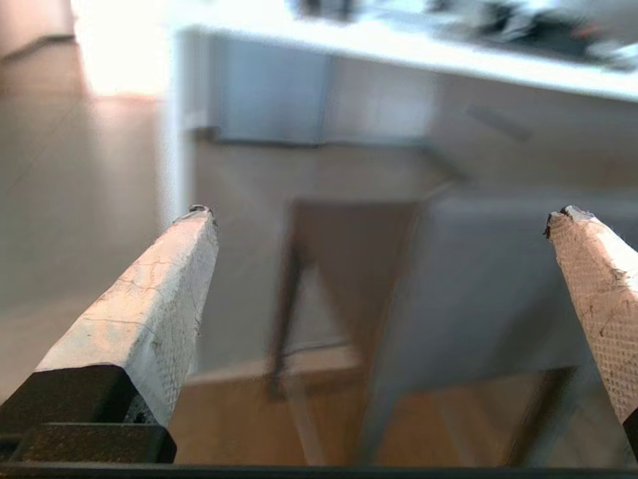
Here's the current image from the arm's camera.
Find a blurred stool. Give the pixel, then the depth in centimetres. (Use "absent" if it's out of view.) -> (454,285), 40.1 centimetres
